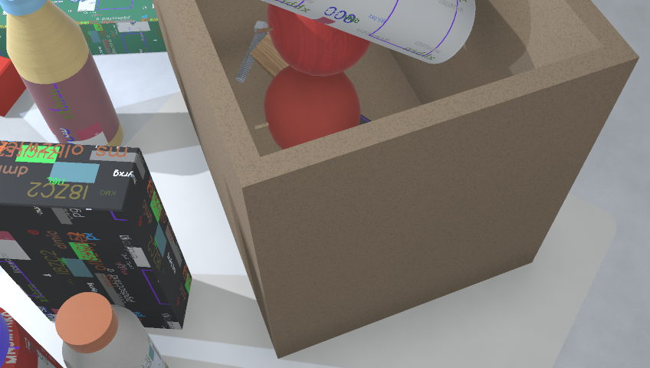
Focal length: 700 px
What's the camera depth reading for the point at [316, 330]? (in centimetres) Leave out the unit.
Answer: 46.8
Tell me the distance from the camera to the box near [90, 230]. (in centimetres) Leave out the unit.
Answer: 37.8
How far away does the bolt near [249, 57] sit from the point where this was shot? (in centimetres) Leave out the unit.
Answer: 56.6
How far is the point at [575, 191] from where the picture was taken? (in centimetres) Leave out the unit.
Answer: 55.6
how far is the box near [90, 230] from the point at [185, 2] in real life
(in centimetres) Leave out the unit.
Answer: 13.1
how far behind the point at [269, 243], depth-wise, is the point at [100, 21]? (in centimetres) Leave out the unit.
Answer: 26.1
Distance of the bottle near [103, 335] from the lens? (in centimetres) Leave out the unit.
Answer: 37.1
